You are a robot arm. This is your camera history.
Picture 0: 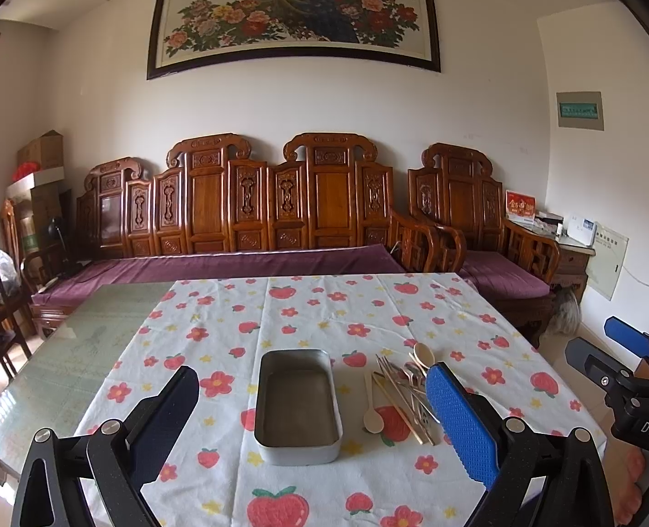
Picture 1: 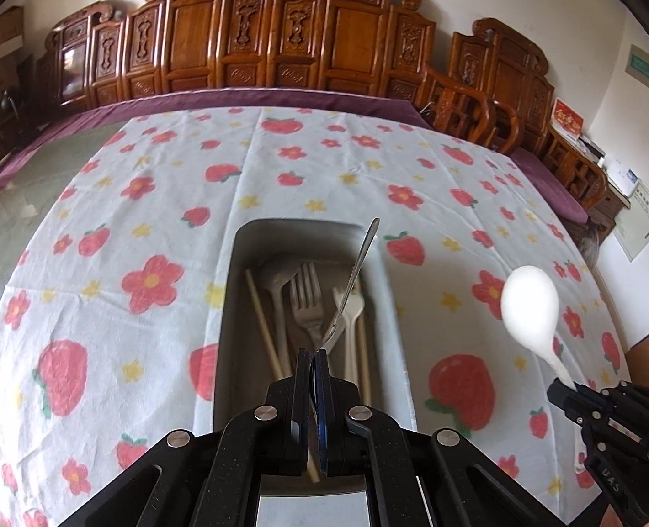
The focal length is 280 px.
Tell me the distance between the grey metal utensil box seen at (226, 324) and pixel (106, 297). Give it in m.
0.16 m
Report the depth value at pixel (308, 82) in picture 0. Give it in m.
1.37 m
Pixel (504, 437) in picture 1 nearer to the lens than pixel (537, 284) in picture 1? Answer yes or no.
no
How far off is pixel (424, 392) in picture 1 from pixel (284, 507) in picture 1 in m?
0.15 m
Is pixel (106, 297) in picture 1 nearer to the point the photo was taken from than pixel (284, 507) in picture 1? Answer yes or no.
no
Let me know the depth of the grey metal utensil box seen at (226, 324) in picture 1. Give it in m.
0.18 m
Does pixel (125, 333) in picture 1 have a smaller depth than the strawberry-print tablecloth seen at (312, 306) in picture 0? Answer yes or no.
yes
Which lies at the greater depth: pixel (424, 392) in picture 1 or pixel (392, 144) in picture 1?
pixel (392, 144) in picture 1
